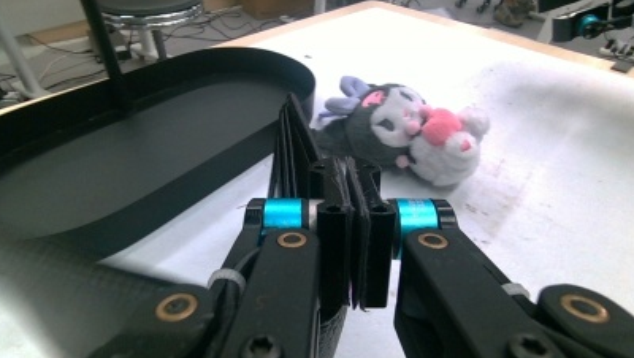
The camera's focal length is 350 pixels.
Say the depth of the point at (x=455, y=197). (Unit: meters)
Close to 0.258 meters.
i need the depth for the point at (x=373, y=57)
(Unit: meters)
Depth: 0.448 meters.
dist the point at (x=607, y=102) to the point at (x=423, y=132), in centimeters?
approx 29.7 centimeters
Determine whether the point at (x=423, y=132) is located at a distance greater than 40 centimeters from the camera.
no
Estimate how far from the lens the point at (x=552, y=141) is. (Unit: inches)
Approximately 12.7 inches.
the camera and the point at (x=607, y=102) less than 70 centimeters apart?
yes
